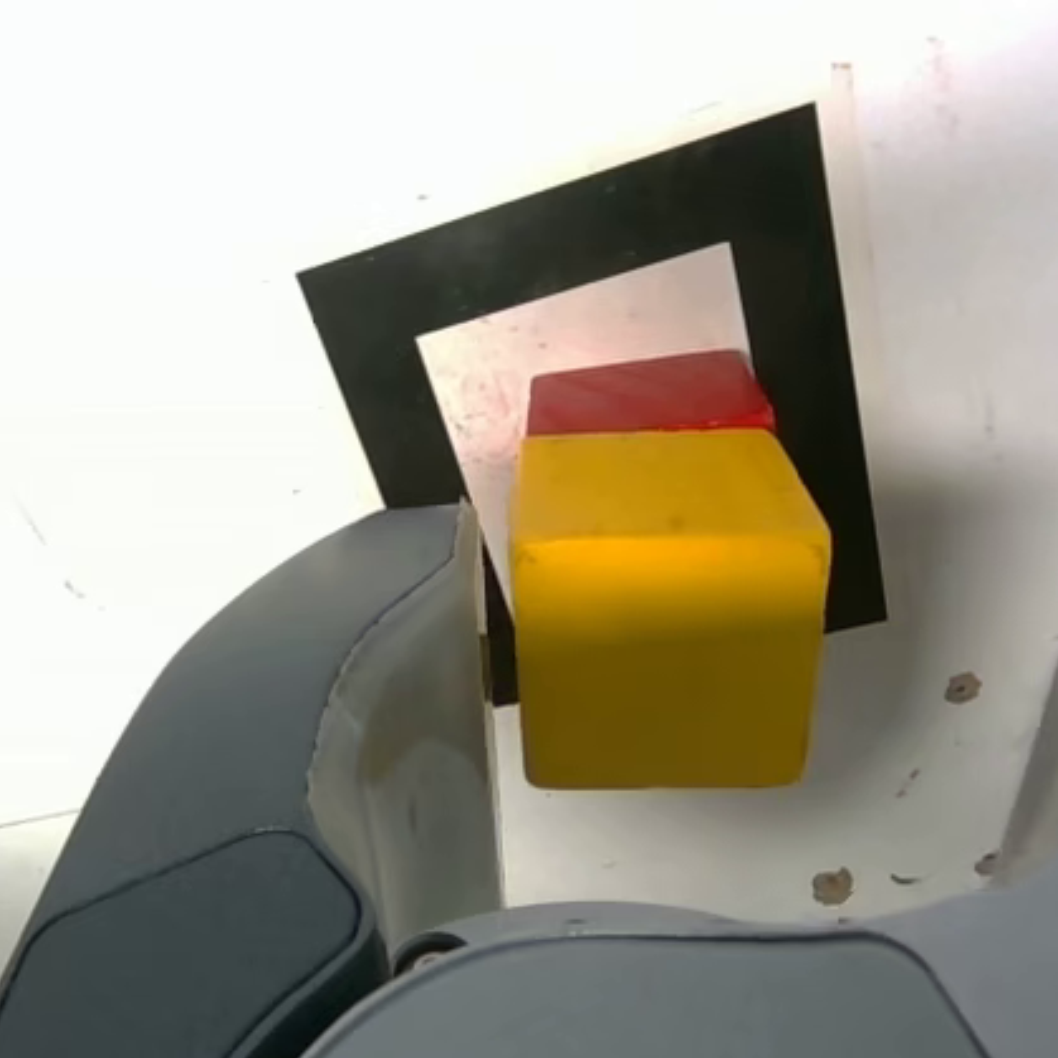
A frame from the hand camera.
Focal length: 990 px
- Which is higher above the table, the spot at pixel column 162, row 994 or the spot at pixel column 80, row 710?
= spot at pixel column 162, row 994
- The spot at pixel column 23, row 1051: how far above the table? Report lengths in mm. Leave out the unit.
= 154
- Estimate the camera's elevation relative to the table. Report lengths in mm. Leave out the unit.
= 193
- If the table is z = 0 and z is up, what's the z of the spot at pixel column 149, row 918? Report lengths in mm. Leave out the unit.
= 144
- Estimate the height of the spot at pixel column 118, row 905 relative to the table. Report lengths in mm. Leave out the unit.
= 143
